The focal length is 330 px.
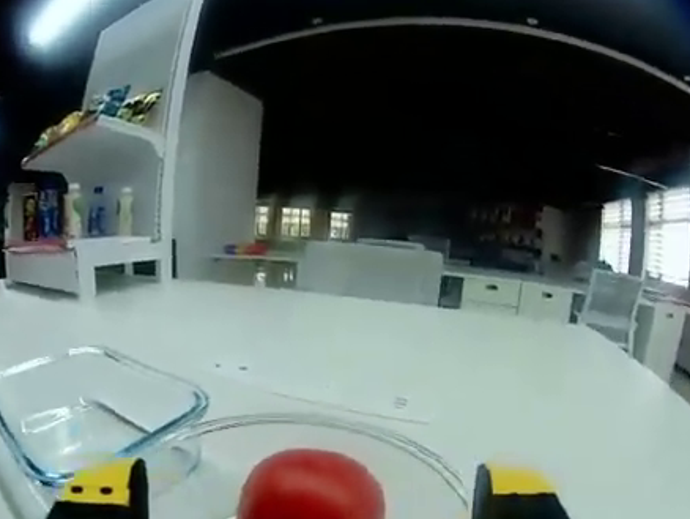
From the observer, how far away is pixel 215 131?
2971mm

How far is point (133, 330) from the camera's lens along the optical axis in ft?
1.64

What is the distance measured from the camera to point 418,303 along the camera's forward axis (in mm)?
968

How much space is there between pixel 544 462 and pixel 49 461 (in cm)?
41.9

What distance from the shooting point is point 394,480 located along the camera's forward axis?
0.20 m

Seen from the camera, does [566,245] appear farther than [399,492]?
Yes

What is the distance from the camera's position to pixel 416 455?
0.24m

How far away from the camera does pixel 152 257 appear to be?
1.00m

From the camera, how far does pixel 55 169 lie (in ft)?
3.32

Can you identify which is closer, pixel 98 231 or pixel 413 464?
pixel 413 464

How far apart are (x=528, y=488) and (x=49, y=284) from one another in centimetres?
122.8

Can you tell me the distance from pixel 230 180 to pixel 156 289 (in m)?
2.59

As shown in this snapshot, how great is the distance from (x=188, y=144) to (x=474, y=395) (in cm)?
299.9

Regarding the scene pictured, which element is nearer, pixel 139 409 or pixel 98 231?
pixel 139 409

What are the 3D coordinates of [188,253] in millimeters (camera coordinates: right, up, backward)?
(-1370, 86, -2696)

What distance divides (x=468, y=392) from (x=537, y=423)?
103mm

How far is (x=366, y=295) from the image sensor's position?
1.04 metres

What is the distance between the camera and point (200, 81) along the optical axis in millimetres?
2700

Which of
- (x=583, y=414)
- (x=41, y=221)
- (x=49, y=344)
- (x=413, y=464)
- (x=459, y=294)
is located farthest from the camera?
(x=459, y=294)

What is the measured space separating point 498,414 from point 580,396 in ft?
0.52

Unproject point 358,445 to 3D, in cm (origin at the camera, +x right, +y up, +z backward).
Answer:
(1.5, -15.6, -24.9)

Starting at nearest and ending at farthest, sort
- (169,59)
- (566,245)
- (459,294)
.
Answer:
(169,59) < (459,294) < (566,245)

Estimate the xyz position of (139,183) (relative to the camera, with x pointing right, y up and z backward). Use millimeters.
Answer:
(-731, 303, -1020)
